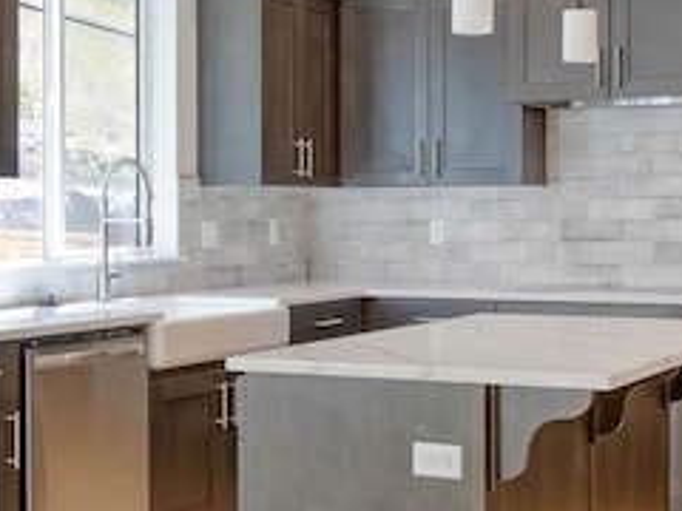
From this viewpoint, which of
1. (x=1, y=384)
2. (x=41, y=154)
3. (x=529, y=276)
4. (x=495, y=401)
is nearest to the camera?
(x=495, y=401)

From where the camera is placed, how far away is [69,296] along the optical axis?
5.29 m

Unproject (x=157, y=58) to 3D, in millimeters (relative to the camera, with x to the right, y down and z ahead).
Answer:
(-766, -829, 5922)

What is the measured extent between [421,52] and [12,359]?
9.10 ft

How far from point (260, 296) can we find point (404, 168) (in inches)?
43.2

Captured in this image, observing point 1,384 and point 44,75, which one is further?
point 44,75

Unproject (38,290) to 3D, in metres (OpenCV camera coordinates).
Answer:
(-1.09, 0.13, 5.12)

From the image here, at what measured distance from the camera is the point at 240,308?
17.5 ft

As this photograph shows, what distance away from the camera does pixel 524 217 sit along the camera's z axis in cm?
636

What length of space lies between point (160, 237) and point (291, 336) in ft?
2.64

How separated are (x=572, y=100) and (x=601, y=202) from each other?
0.56 m

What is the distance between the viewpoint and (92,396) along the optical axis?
4428 millimetres

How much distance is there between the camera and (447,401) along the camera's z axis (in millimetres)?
3029

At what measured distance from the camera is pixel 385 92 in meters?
6.37

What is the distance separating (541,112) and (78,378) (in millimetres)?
2716

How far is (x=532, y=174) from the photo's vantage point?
6.15 metres

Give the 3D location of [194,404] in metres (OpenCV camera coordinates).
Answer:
(-0.51, 0.53, 4.97)

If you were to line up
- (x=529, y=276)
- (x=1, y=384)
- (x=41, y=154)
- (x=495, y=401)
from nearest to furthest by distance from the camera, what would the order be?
(x=495, y=401) → (x=1, y=384) → (x=41, y=154) → (x=529, y=276)

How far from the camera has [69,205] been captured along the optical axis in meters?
5.45

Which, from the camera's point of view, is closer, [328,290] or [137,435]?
[137,435]

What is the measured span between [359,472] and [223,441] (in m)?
2.06

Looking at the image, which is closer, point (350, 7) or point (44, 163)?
point (44, 163)

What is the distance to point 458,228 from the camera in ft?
21.4
